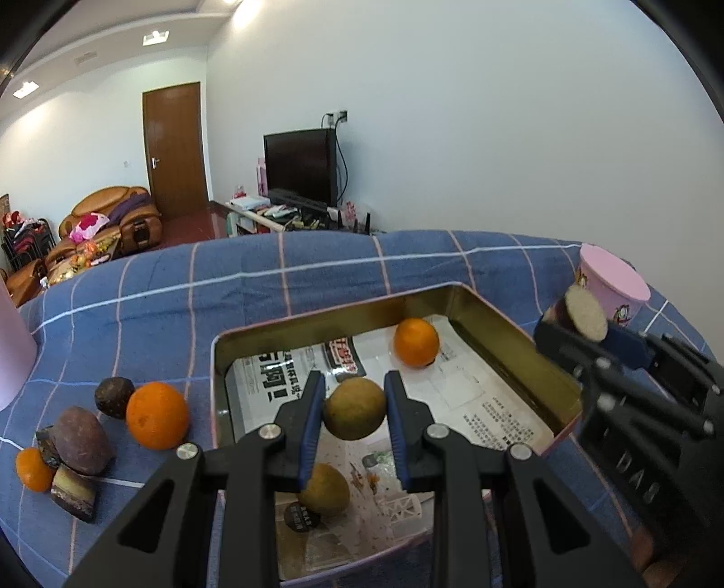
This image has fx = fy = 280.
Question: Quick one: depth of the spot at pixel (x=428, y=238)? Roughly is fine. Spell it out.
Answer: two hundred seventy-two millimetres

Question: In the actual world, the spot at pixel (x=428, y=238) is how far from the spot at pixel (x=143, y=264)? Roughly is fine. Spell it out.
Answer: three hundred millimetres

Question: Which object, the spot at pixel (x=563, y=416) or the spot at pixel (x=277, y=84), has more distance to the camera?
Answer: the spot at pixel (x=277, y=84)

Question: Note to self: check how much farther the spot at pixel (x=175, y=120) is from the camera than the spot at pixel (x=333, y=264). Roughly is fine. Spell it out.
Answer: two thousand three hundred forty-seven millimetres

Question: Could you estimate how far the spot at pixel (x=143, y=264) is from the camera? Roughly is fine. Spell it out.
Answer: two hundred twenty-four millimetres

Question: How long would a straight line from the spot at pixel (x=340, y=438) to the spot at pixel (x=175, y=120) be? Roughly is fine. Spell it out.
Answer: four thousand four hundred thirty-two millimetres

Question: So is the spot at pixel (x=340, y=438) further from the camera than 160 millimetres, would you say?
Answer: no

